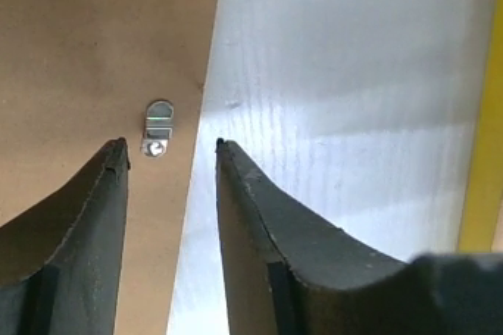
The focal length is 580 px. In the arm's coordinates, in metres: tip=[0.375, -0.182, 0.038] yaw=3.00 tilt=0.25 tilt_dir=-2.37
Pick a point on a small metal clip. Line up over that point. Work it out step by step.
Small metal clip: at (159, 119)
Spot straight below the gripper: (158, 97)
Gap right in the picture: about 0.000 m
Gap up in the picture: about -0.009 m
Picture right, in the arm's axes = (cos(yaw), sin(yaw)) = (cos(3.00), sin(3.00)) = (-0.990, 0.141)
Picture up, in the arm's axes = (-sin(yaw), cos(yaw)) = (-0.141, -0.990)
Move = gap right * picture right + gap up * picture up = 0.000 * (-0.990, 0.141) + (-0.009) * (-0.141, -0.990) = (0.001, 0.009) m
Goal = tip + move = (0.375, -0.182) + (0.001, 0.009) = (0.376, -0.173) m
Distance to move = sqrt(0.001^2 + 0.009^2) = 0.009 m
Lined up already (within 0.02 m)? 0.009 < 0.02, so yes
